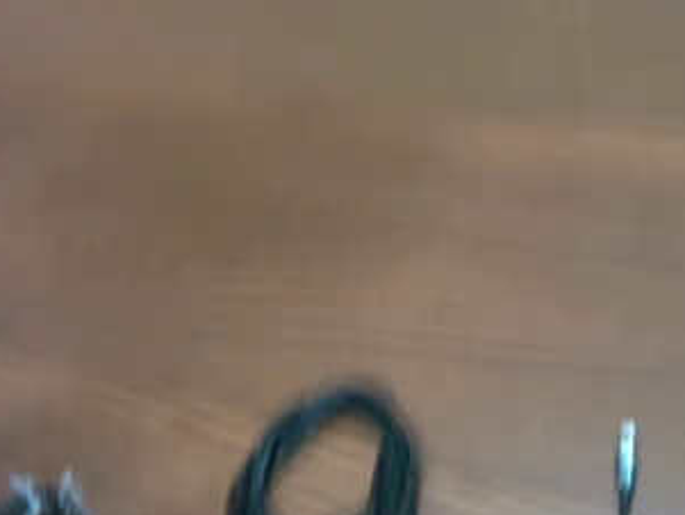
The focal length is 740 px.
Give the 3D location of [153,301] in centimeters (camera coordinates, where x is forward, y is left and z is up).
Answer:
(60.5, 14.4, -3.5)

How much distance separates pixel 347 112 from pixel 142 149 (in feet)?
0.68

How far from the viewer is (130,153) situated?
770 mm

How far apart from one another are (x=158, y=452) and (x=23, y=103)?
554 mm

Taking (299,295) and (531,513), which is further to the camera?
(299,295)

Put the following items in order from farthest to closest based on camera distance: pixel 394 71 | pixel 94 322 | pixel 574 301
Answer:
pixel 394 71 > pixel 94 322 > pixel 574 301

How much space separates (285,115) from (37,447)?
15.37 inches

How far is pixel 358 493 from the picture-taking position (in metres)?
0.44

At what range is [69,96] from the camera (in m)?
0.89

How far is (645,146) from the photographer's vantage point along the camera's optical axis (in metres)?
0.61

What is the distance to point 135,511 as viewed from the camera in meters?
0.47

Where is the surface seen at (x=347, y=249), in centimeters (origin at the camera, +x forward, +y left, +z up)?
(60.0, -0.6, 0.6)

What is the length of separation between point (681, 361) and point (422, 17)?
384 mm

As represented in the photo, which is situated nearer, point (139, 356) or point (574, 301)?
point (574, 301)

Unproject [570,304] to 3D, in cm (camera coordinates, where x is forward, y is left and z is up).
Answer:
(50.6, -16.1, -3.3)

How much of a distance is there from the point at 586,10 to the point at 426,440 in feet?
1.23

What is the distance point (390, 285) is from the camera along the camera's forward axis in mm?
559

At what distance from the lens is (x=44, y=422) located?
0.54 meters

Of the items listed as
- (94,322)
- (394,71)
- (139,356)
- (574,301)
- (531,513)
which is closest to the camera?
(531,513)

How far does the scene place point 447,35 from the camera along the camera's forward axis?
2.179 ft

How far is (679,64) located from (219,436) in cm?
45.8

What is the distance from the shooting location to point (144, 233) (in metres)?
0.67

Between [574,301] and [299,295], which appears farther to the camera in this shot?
[299,295]
